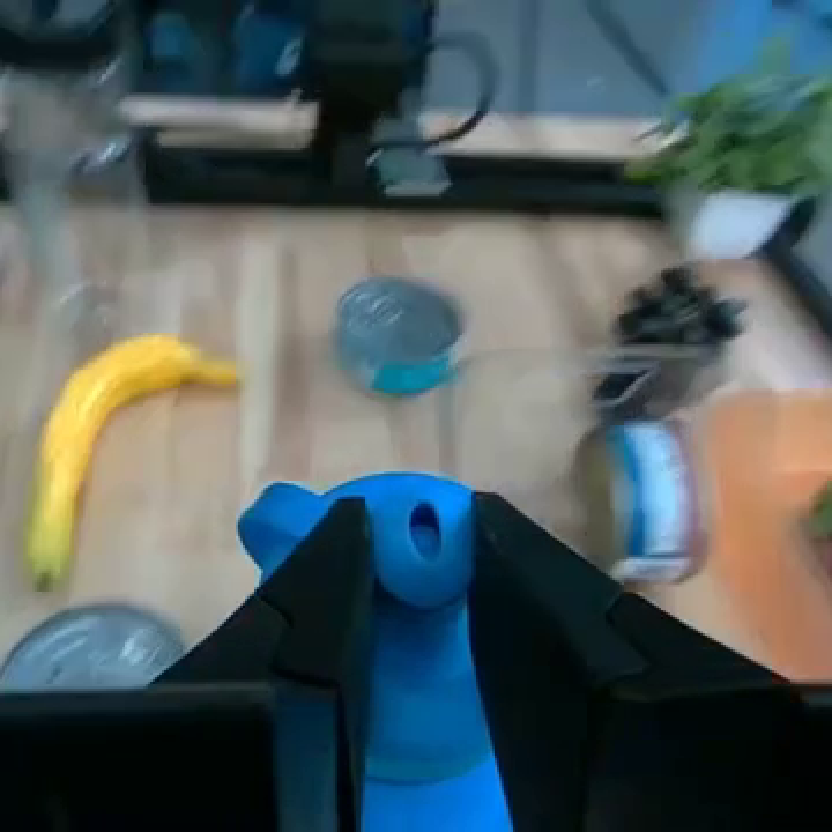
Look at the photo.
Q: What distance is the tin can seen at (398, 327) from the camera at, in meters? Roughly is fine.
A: 0.50 meters
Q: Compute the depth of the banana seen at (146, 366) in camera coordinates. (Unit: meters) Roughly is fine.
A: 0.46 meters
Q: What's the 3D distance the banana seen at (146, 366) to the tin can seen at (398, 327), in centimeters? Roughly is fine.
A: 16 centimeters
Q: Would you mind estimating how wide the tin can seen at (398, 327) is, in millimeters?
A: 80 millimeters
